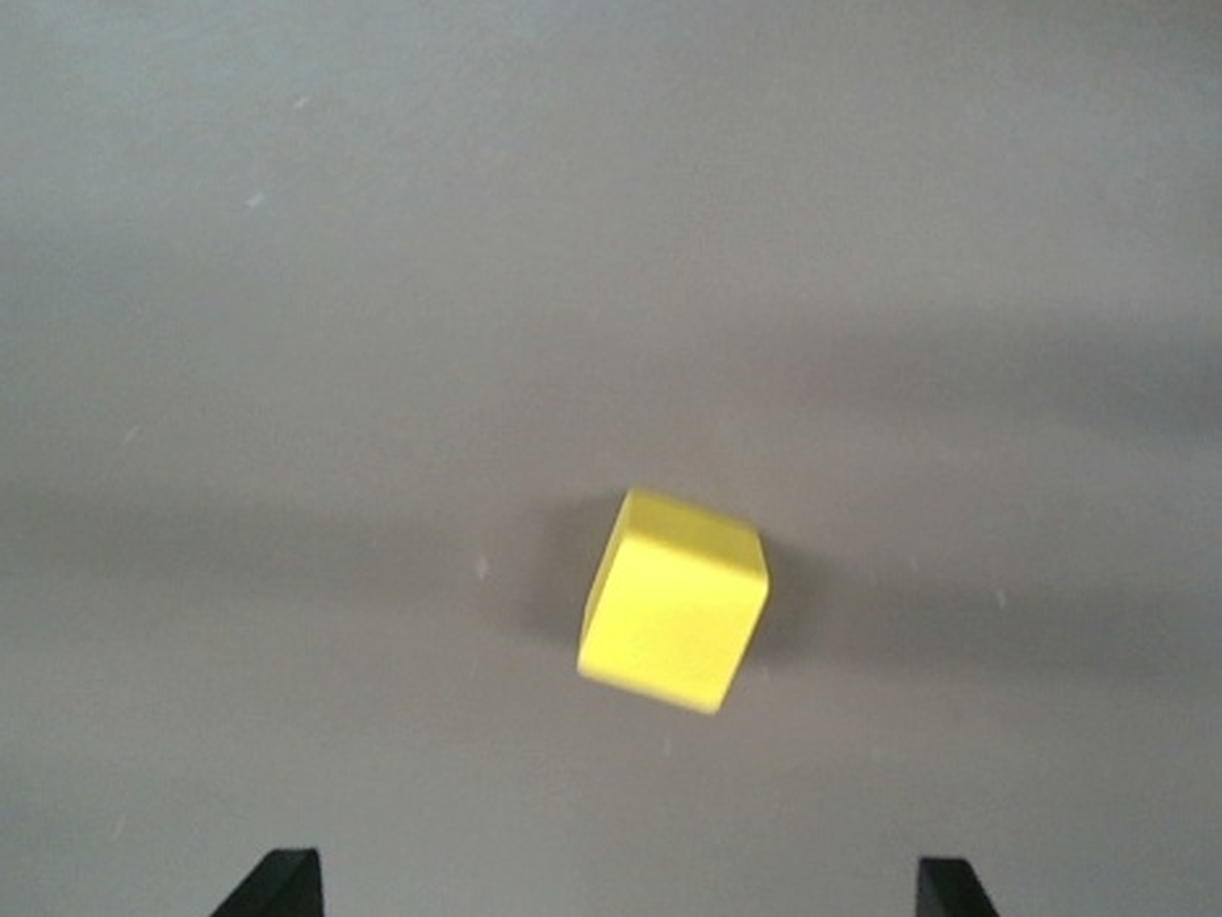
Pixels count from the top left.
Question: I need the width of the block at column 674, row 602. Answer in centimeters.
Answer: approximately 5.4 centimeters

